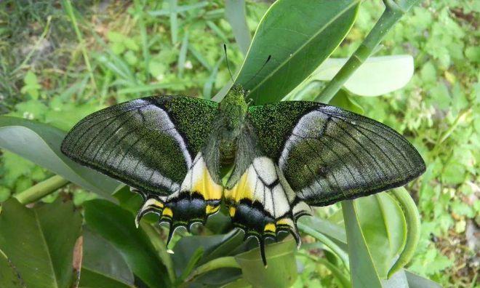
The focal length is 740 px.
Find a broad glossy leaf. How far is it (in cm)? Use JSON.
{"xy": [370, 74], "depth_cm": 23.2}
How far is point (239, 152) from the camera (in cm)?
21.4
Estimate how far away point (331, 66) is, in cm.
22.6
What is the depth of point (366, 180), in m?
0.190
